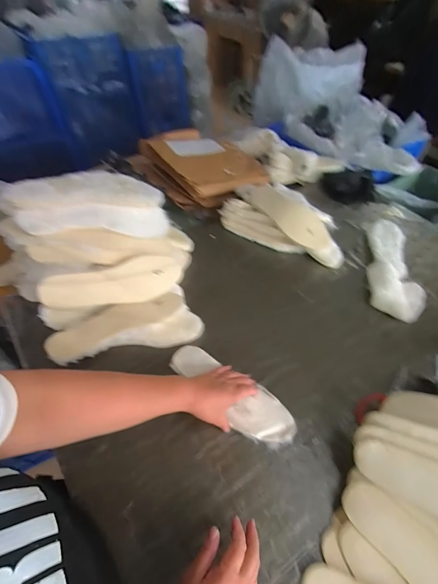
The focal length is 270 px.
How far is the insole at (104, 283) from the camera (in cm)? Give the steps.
Opposite edges: (36, 294), (184, 273)
True size ≈ 31.9 cm
Size in pixels = √((184 − 36)² + (294 − 273)²) = 149 px
Distance = focal length × true size / size in pixels = 270 × 31.9 / 149 = 57.8 cm
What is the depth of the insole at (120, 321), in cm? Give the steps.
Opposite edges: (48, 356), (175, 293)
True size ≈ 30.0 cm
Size in pixels = √((175 − 48)² + (356 − 293)²) = 142 px
Distance = focal length × true size / size in pixels = 270 × 30.0 / 142 = 57.0 cm
